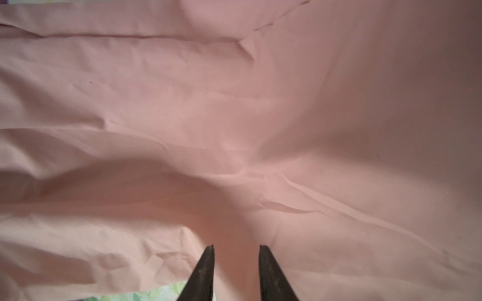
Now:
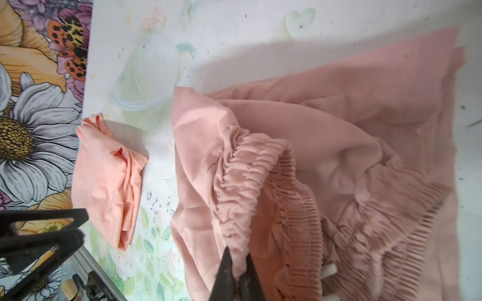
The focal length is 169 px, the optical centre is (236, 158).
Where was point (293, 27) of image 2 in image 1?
out of view
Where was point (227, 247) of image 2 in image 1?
moved
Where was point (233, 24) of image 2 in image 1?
out of view
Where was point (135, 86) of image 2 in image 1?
hidden
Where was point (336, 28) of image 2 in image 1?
out of view
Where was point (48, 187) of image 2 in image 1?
out of view
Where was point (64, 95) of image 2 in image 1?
out of view
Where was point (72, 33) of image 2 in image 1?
out of view
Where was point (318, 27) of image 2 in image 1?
out of view
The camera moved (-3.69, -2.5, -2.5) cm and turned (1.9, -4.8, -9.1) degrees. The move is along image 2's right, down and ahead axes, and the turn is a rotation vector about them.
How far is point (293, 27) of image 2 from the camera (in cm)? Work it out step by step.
In image 1: out of view, so can't triangulate
Depth by eye ≈ 20.2 cm
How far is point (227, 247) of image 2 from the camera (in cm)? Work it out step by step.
In image 1: it moved, so can't triangulate
Depth by eye ≈ 8.1 cm
